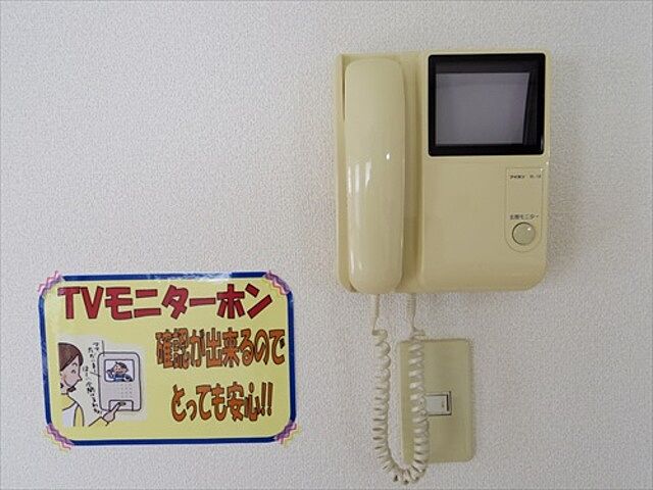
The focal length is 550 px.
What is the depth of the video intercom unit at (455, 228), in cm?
49.4
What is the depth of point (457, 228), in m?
0.460
